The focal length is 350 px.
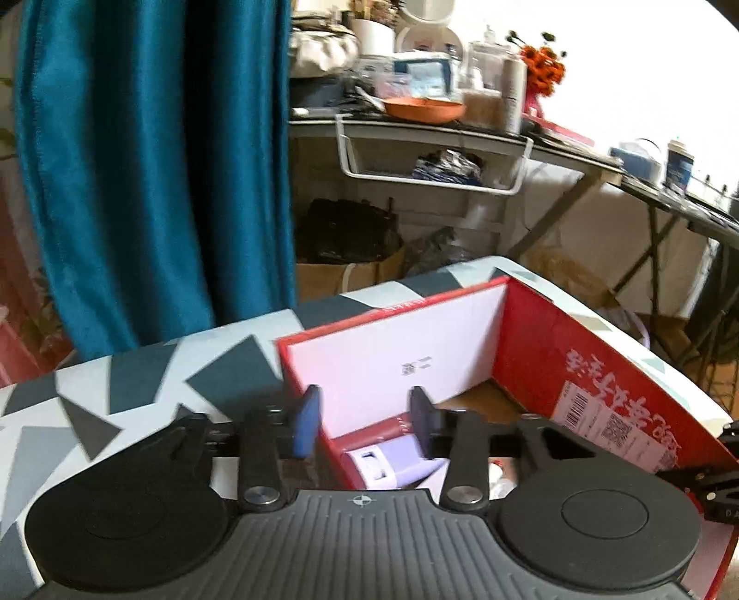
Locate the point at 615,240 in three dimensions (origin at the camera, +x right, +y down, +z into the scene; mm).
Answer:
(1037, -296, 1121)

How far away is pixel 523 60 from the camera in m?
0.688

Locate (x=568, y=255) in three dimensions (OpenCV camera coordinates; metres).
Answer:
(0.821, -0.226, 1.192)

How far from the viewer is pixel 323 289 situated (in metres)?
0.869

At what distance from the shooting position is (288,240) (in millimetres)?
643

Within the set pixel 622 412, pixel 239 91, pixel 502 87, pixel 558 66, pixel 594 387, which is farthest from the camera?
pixel 558 66

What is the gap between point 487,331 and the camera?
31.8 centimetres

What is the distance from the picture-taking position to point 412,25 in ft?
2.388

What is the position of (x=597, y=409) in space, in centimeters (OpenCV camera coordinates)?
(19.5, 8.1, 23.1)

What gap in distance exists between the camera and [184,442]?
7.7 cm

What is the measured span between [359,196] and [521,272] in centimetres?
70.3

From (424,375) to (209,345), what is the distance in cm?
27.0

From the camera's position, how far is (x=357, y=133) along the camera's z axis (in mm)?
563

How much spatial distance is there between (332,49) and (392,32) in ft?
1.196

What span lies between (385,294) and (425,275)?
0.099 m

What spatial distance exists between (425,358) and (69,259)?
1.313 ft

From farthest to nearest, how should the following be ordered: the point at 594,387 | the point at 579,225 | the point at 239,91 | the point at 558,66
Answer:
the point at 579,225
the point at 558,66
the point at 239,91
the point at 594,387

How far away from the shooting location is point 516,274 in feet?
1.965

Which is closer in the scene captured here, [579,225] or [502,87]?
[502,87]

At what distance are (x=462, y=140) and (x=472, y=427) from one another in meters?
0.595

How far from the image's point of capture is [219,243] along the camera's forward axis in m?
0.427

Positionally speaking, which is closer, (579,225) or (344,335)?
(344,335)

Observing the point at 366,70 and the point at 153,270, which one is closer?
the point at 153,270
